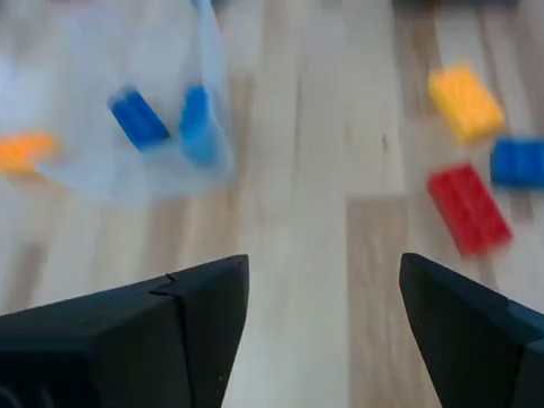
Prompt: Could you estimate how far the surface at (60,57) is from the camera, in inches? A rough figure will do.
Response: 18

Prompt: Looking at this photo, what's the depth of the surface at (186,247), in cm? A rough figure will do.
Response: 31

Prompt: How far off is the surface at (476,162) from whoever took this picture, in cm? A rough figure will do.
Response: 28

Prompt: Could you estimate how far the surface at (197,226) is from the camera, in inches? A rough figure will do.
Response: 12

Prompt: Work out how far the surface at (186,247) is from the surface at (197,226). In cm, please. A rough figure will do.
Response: 2

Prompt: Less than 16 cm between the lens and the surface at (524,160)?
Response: No

